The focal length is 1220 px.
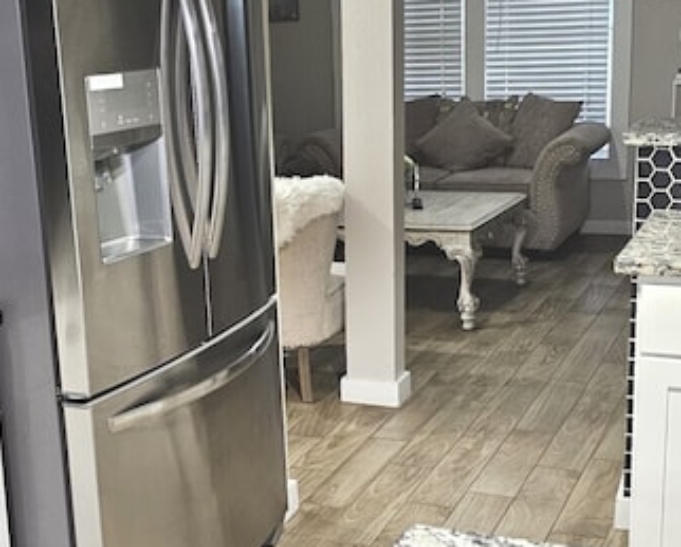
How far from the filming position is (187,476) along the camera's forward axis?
2.80 meters

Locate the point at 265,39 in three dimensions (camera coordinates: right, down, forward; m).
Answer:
(-0.20, -0.62, 3.22)

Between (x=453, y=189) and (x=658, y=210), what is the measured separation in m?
3.87

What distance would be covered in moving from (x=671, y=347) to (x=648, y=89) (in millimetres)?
5288

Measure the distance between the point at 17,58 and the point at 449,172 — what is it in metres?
5.33

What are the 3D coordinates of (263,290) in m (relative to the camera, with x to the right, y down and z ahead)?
(-0.20, 0.04, 3.12)

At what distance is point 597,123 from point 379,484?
14.8 ft

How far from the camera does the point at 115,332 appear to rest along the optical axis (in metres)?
2.50

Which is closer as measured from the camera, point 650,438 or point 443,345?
point 650,438

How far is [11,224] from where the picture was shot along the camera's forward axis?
2395 mm

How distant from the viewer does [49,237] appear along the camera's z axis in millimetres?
2371

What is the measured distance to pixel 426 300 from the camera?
20.8 feet

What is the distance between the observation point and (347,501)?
373 cm

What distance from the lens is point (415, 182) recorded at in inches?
250

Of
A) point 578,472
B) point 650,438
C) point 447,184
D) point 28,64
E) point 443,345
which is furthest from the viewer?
point 447,184

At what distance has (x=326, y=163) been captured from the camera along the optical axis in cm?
691

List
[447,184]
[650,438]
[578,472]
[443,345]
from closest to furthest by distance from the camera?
1. [650,438]
2. [578,472]
3. [443,345]
4. [447,184]

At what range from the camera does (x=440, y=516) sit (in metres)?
3.61

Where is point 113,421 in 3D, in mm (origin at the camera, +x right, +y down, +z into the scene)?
(-477, 311, 2533)

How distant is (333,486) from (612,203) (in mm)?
4580

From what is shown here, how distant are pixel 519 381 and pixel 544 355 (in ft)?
1.29

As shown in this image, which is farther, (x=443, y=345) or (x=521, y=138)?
(x=521, y=138)

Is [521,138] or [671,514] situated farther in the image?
[521,138]
